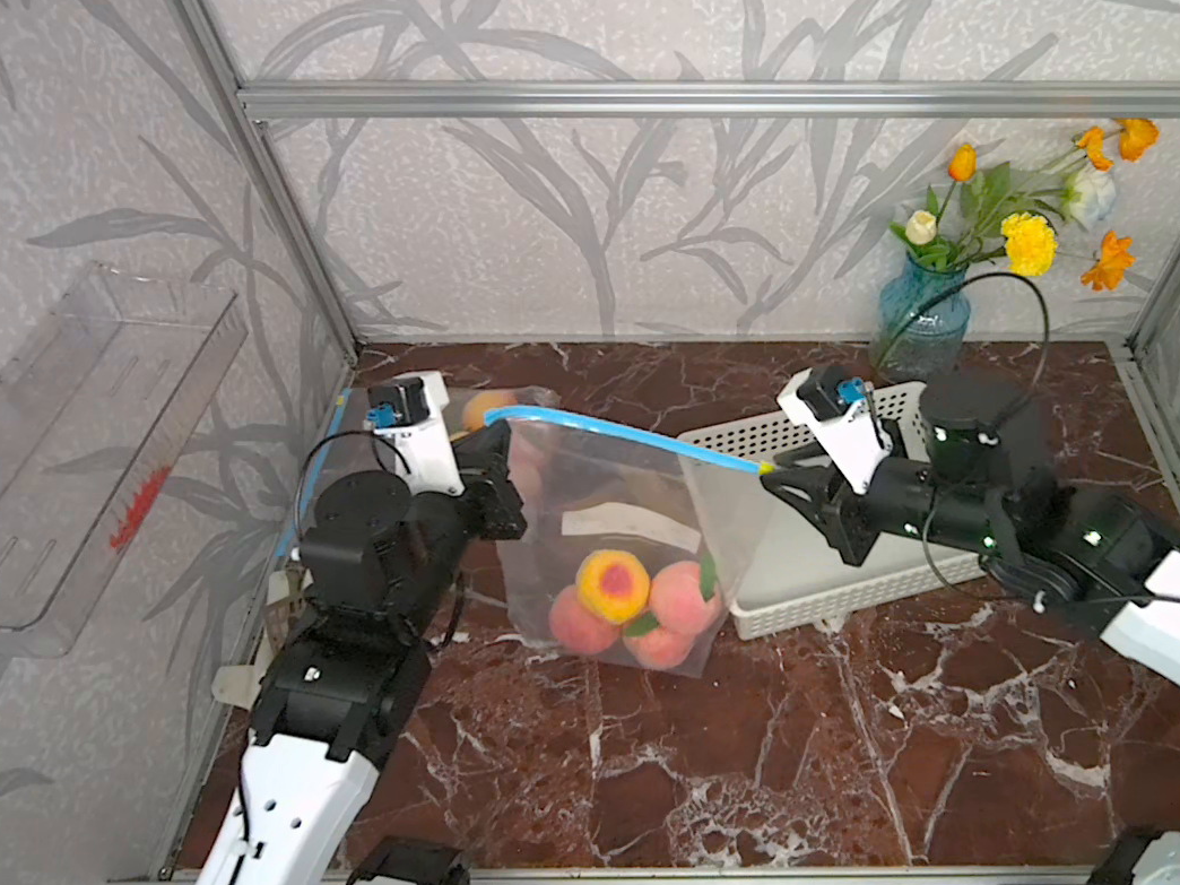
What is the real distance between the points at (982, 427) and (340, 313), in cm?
100.0
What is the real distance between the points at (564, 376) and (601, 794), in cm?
57.6
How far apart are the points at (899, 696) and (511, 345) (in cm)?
73.2
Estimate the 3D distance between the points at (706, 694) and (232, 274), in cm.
74.4
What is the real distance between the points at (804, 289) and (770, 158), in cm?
22.7
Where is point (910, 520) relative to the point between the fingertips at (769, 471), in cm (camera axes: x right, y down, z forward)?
9.1, 2.7, -10.4
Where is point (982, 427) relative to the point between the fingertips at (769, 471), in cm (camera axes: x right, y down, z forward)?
11.5, -3.9, -18.4
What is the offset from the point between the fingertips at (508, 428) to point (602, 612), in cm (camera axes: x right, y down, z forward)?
6.6, 18.4, 11.7
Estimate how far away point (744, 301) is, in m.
1.226
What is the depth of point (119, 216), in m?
0.805
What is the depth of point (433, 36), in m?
0.923
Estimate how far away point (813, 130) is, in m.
1.022
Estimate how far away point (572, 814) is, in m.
0.824
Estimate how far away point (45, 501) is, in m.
0.722
